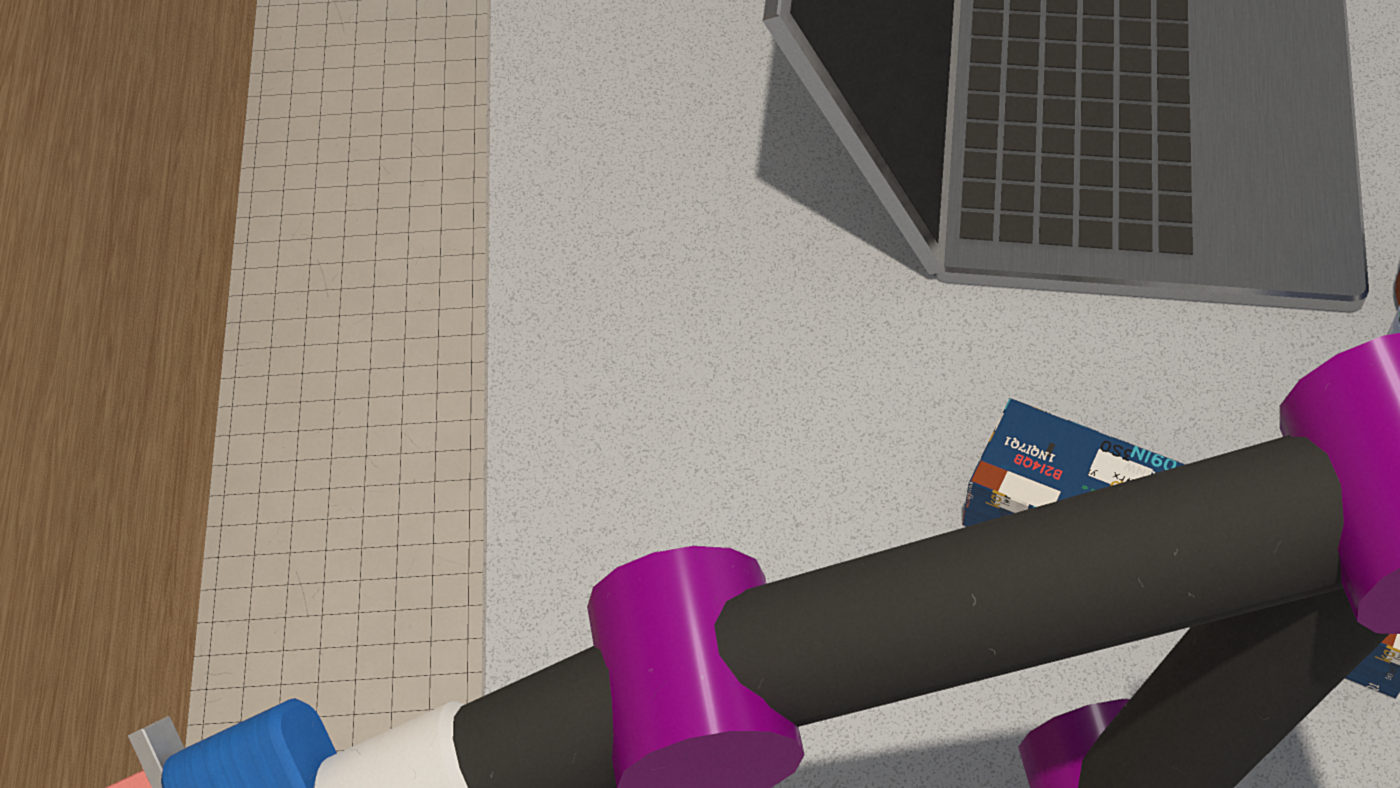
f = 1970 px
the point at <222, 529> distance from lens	167 cm
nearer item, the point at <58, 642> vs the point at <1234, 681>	the point at <1234, 681>
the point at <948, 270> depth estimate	94 cm
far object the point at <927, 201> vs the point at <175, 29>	the point at <175, 29>
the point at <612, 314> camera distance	95 cm
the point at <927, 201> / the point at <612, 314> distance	16 cm
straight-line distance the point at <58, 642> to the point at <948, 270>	67 cm
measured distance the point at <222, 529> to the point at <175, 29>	43 cm
